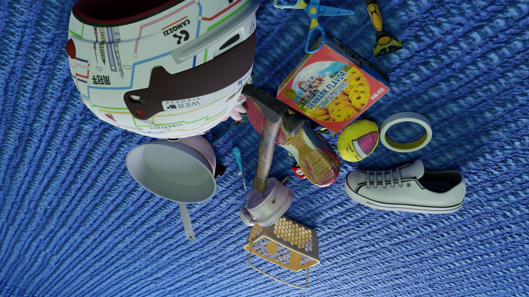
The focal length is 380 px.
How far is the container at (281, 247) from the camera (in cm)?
103.3
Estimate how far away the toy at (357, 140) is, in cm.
74.2
